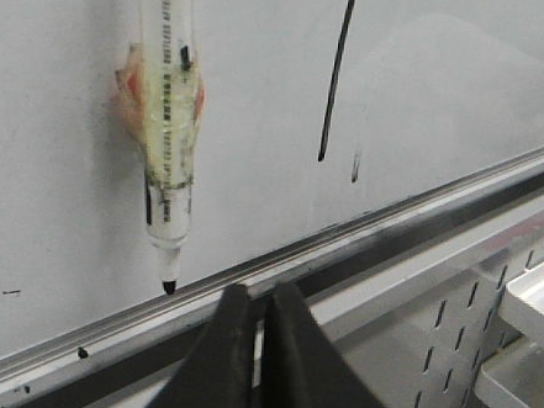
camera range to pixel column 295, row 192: 26.9 centimeters
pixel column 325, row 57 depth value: 24.4 centimeters
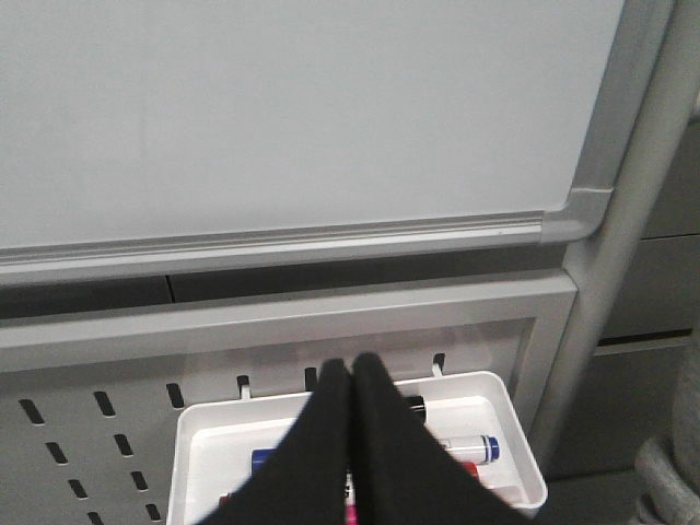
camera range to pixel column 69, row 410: 31.5 centimeters
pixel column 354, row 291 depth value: 29.3 centimeters
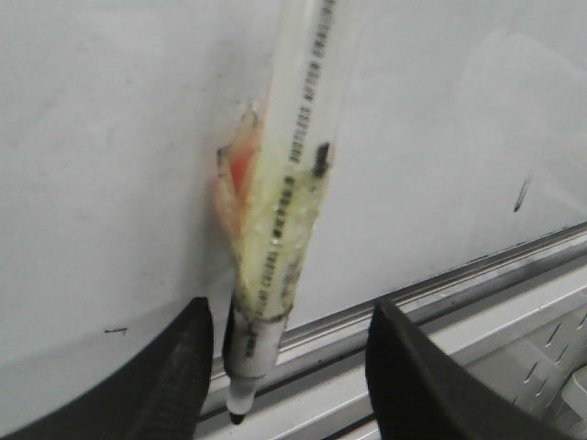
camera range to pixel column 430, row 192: 15.7 centimeters
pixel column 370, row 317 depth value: 17.6 centimeters
